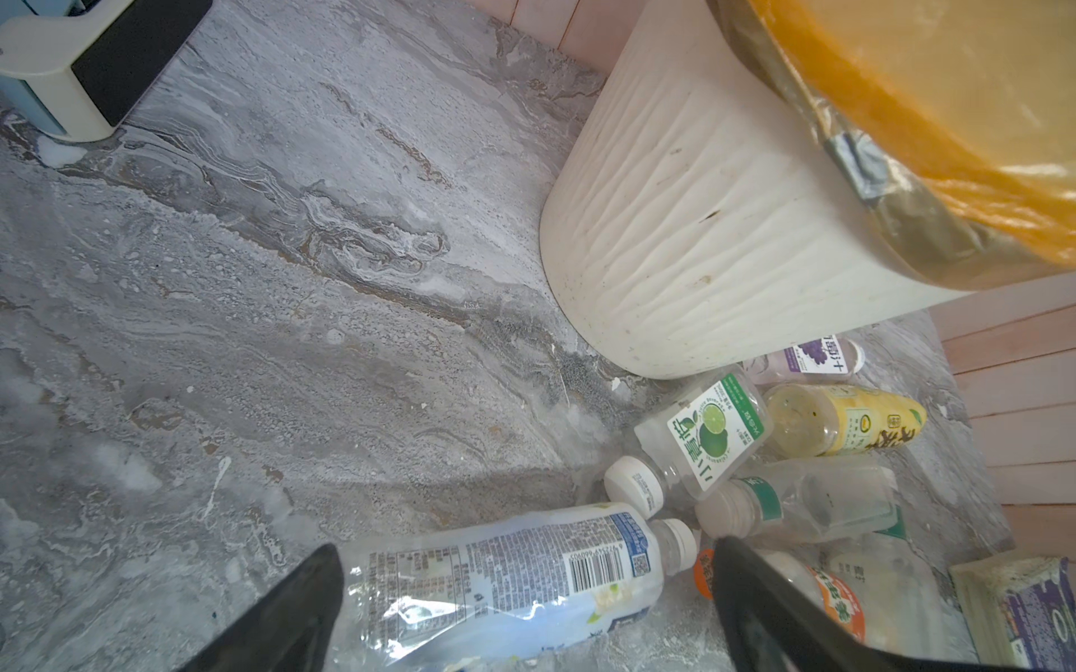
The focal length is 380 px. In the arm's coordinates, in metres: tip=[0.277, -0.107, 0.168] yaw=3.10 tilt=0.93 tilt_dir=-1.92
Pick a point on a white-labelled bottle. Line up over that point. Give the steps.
White-labelled bottle: pixel (808, 500)
Where the gripper would land: (441, 544)
Offset right in the image ≈ 0.283 m
Offset up in the image ≈ 0.022 m
Image right, in the arm's axes = (cos(yaw), sin(yaw)) = (cos(3.10), sin(3.10)) = (-0.999, 0.042)
Image up, in the arm's axes = (-sin(yaw), cos(yaw)) = (-0.042, -0.999)
Move = offset right * image right + offset up * image up = 0.283 * (-0.999, 0.042) + 0.022 * (-0.042, -0.999) = (-0.284, -0.010) m
New position = tip + move = (0.277, -0.107) + (-0.284, -0.010) = (-0.007, -0.117) m
Length of the move = sqrt((-0.284)^2 + (-0.010)^2) = 0.284 m
Already lined up (within 0.02 m)? 0.284 >= 0.02, so no
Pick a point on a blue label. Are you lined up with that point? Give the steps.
Blue label: pixel (625, 523)
Where the gripper would land: (441, 544)
Offset right in the image ≈ 0.106 m
Offset up in the image ≈ 0.007 m
Image right, in the arm's axes = (cos(yaw), sin(yaw)) = (cos(3.10), sin(3.10)) = (-0.999, 0.042)
Image up, in the arm's axes = (-sin(yaw), cos(yaw)) = (-0.042, -0.999)
Move = offset right * image right + offset up * image up = 0.106 * (-0.999, 0.042) + 0.007 * (-0.042, -0.999) = (-0.106, -0.003) m
New position = tip + move = (0.277, -0.107) + (-0.106, -0.003) = (0.171, -0.110) m
Length of the move = sqrt((-0.106)^2 + (-0.003)^2) = 0.106 m
Lined up (within 0.02 m)? 0.106 >= 0.02, so no
